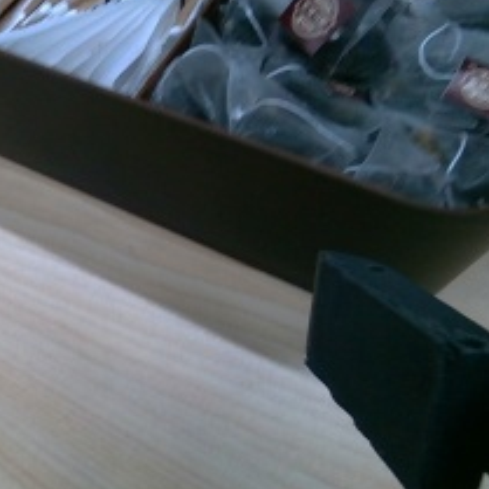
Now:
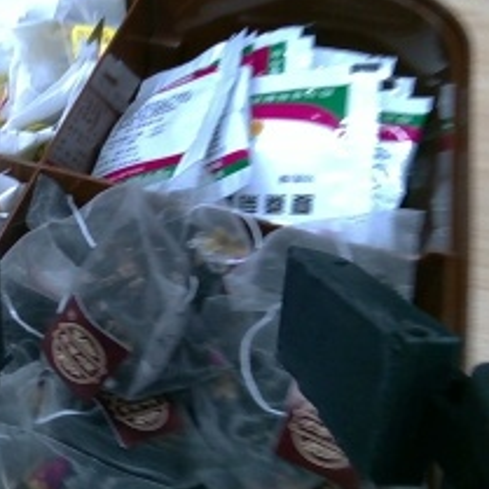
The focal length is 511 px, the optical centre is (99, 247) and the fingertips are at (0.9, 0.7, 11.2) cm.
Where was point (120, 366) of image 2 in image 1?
[349, 17]
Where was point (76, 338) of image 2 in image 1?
[317, 0]
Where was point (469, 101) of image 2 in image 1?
out of view
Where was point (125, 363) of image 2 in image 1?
[353, 17]
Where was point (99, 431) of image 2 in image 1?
[311, 86]
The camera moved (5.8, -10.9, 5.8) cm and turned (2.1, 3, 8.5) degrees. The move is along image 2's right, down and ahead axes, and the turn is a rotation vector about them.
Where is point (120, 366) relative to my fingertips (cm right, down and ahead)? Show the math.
Same point in image 1: (349, 17)
Lens distortion: small
Corrected for the turn = (349, 17) rotated by (-2.1, -3, -8.5) degrees = (279, 13)
Shift in y = 13 - 366 = -353 px
Pixels from centre = 13 - 247 = -234 px
Depth = (focal length × move down - pixels from centre × move ahead) / shift = (511 × (-10.9) - (-234) × 5.8) / (-353) = (-5569.9 - (-1357.2)) / (-353) = -4212.7 / (-353) = 11.9 cm
Right of the camera = (x - centre x) × depth / focal length = (120 - 99) × 11.9 / 511 = 0.5 cm
Down from the camera = (y - centre y) × depth / focal length = (366 - 247) × 11.9 / 511 = 2.8 cm
Offset = (right, down, depth) - fingertips = (0.5, 2.8, 11.9) - (0.9, 0.7, 11.2) = (-0.4, 2.1, 0.7) cm
Is that point where the fingertips would close? no
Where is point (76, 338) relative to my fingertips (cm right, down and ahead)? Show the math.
Same point in image 1: (317, 0)
Lens distortion: small
Corrected for the turn = (317, 0) rotated by (-2.1, -3, -8.5) degrees = (247, 1)
Shift in y = 1 - 338 = -337 px
Pixels from centre = 1 - 247 = -246 px
Depth = (focal length × move down - pixels from centre × move ahead) / shift = (511 × (-10.9) - (-246) × 5.8) / (-337) = (-5569.9 - (-1426.8)) / (-337) = -4143.1 / (-337) = 12.3 cm
Right of the camera = (x - centre x) × depth / focal length = (76 - 99) × 12.3 / 511 = -0.6 cm
Down from the camera = (y - centre y) × depth / focal length = (338 - 247) × 12.3 / 511 = 2.2 cm
Offset = (right, down, depth) - fingertips = (-0.6, 2.2, 12.3) - (0.9, 0.7, 11.2) = (-1.5, 1.5, 1.1) cm
Is that point where the fingertips would close? maybe
